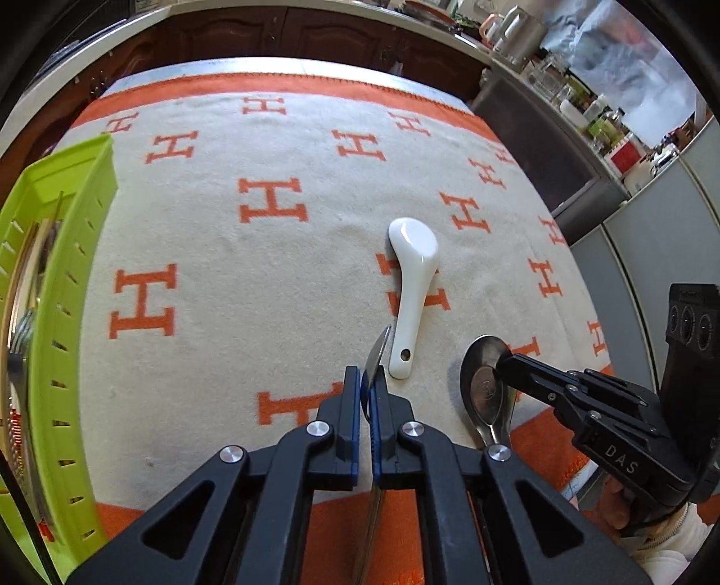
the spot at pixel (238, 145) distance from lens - 19.0cm
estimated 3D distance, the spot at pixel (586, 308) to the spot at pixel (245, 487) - 37.6cm
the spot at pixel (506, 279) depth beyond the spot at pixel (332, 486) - 15.2cm
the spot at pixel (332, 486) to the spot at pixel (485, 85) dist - 117.8cm
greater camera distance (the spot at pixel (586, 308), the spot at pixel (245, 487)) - the spot at pixel (586, 308)
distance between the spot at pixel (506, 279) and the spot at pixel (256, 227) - 20.6cm
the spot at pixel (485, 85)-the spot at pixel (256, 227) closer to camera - the spot at pixel (256, 227)
